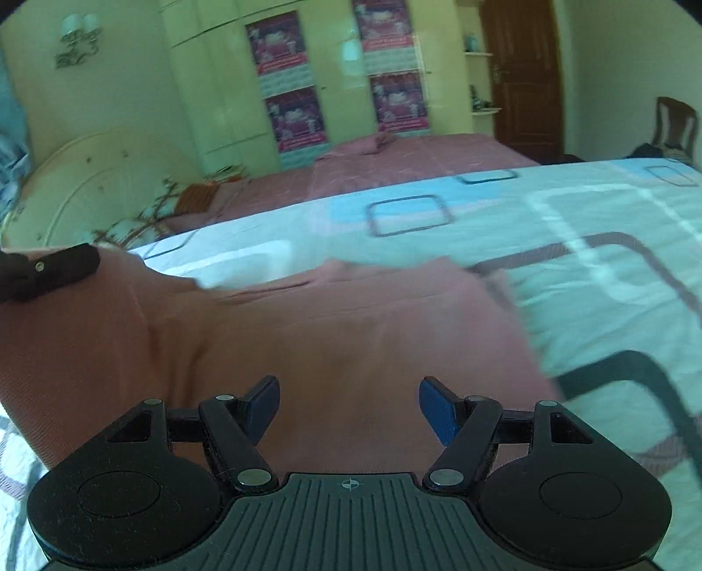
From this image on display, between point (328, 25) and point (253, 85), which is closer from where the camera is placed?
point (328, 25)

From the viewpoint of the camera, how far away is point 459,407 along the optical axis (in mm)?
93

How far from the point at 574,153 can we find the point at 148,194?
11.790 ft

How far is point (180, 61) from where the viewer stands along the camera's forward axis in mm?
1663

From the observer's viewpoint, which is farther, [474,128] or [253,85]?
[474,128]

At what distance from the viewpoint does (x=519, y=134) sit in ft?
8.09

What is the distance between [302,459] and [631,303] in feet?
0.97

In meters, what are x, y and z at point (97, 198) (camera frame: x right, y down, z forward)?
(-1.147, -0.478, 1.094)

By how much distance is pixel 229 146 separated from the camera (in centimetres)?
215.3

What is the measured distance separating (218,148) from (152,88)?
753mm

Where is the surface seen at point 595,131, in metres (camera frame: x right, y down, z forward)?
(2.194, -1.546, 2.026)

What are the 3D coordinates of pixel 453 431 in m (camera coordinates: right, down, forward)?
(0.031, 0.039, 0.092)

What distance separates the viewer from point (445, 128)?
209.5 cm

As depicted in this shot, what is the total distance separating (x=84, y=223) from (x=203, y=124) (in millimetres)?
1423

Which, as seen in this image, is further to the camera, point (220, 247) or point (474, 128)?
point (474, 128)

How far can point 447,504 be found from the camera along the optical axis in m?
0.05

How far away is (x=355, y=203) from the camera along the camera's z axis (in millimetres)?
467

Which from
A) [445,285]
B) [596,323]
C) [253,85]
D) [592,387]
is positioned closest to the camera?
[592,387]

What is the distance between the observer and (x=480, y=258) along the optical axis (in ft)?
1.01

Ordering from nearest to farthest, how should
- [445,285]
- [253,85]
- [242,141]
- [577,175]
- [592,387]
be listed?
[592,387] → [445,285] → [577,175] → [253,85] → [242,141]

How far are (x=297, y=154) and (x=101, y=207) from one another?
1.47 metres

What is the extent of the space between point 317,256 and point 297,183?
1.34 meters

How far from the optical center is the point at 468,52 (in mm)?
1813
